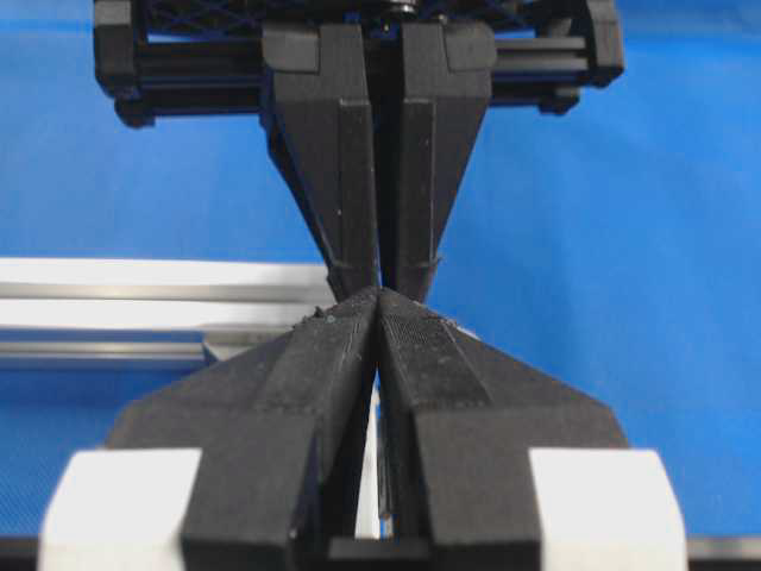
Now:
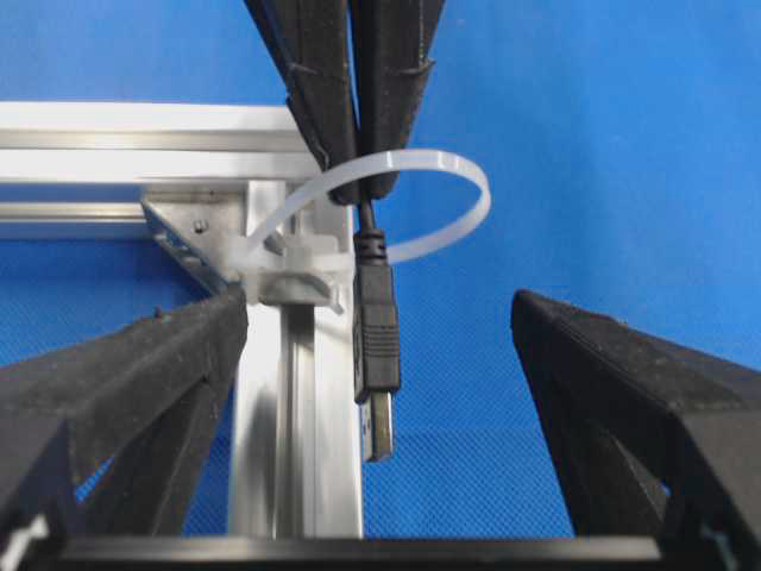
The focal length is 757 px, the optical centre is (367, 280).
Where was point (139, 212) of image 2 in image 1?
[195, 350]
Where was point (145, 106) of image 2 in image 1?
[202, 263]
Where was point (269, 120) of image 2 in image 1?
[304, 277]
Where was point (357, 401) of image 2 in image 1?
[382, 523]
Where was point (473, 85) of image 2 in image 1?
[471, 236]
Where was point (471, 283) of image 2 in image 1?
hidden
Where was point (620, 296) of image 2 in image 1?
hidden
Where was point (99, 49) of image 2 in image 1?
[155, 202]
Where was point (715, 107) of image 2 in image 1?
[675, 256]
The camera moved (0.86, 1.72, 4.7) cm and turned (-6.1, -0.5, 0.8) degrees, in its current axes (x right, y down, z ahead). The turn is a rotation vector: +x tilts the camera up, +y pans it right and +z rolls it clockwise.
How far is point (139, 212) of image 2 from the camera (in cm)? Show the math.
Match in image 1: (195, 350)
Lens distortion: small
With the camera's turn undone = (195, 350) rotated by (6.1, 0.5, -0.8) degrees = (203, 271)
Shift in x = 203 − 139 = 64 px
Pixels from centre = 203 − 367 = -164 px
Depth = (focal length × move right − pixels from centre × move ahead) / shift = (757 × 0.86 − (-164) × 4.7) / 64 = (651.02 − (-770.8)) / 64 = 1421.82 / 64 = 22.2 cm
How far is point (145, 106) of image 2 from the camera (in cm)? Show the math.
Match in image 1: (202, 263)
Lens distortion: small
With the camera's turn undone = (202, 263) rotated by (6.1, 0.5, -0.8) degrees = (207, 184)
Shift in y = 184 − 106 = 78 px
Pixels from centre = 184 − 280 = -96 px
Depth = (focal length × move down − pixels from centre × move ahead) / shift = (757 × 1.72 − (-96) × 4.7) / 78 = (1302.04 − (-451.2)) / 78 = 1753.24 / 78 = 22.5 cm
